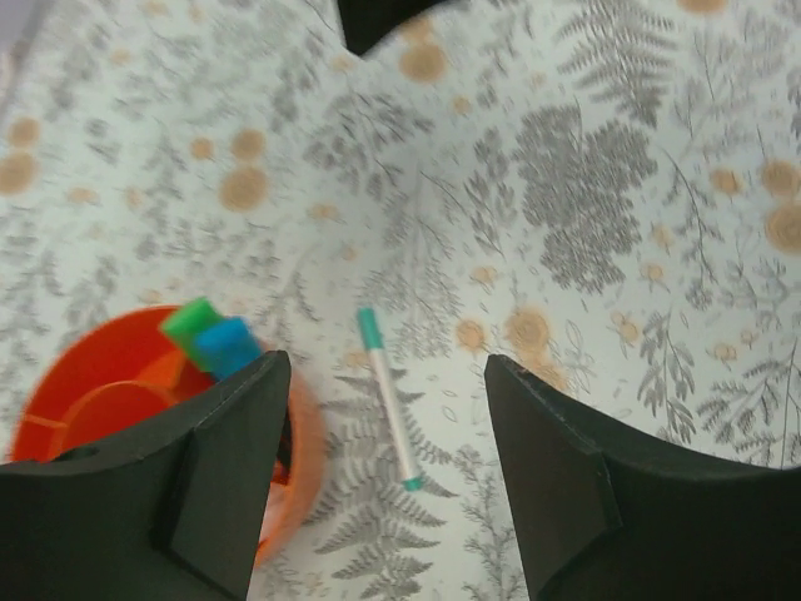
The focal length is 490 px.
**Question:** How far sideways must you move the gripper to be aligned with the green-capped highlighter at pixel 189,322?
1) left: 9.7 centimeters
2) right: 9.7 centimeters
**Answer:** 1) left: 9.7 centimeters

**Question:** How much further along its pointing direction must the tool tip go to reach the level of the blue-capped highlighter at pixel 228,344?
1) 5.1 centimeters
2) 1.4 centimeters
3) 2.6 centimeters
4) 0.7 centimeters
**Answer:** 1) 5.1 centimeters

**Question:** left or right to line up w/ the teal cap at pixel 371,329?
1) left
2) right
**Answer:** 1) left

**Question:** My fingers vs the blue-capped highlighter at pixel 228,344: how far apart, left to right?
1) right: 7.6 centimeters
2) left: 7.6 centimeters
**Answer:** 2) left: 7.6 centimeters

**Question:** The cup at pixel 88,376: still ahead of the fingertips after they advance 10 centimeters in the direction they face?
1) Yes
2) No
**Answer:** 2) No

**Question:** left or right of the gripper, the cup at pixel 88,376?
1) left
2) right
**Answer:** 1) left

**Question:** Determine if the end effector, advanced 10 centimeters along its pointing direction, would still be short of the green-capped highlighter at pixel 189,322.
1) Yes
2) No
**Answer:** 2) No

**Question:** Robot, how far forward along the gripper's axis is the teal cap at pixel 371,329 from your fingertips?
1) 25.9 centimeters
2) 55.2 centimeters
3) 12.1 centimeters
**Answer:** 3) 12.1 centimeters

